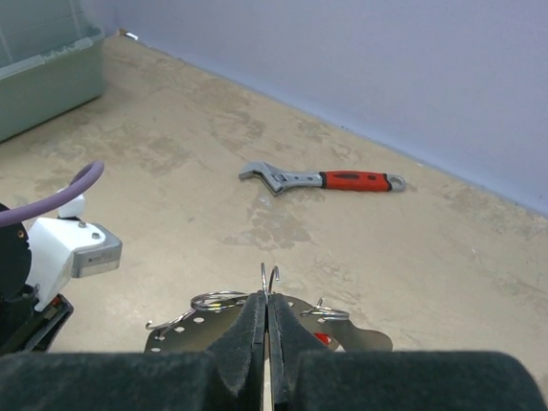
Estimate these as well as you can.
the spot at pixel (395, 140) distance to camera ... 0.73 meters
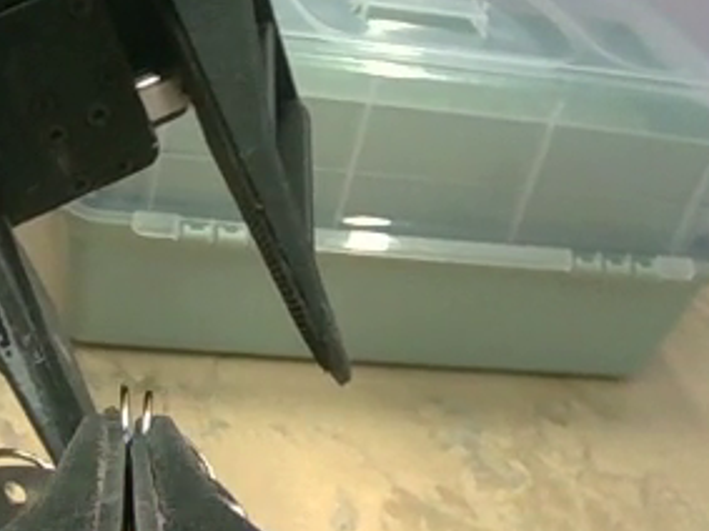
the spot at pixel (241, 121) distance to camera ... 0.18 meters
